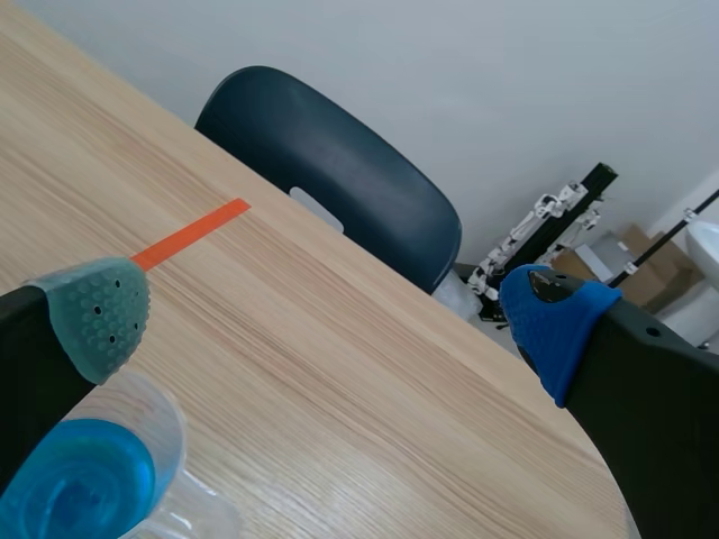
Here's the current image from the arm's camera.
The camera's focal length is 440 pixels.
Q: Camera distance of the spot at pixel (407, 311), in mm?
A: 533 millimeters
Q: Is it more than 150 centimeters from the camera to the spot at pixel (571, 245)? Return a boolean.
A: True
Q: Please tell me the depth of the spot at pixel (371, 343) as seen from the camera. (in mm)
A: 468 millimeters
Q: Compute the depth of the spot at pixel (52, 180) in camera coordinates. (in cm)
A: 41.1 centimeters
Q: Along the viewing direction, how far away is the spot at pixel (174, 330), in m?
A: 0.367 meters
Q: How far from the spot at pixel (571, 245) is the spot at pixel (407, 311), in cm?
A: 171.8 centimeters
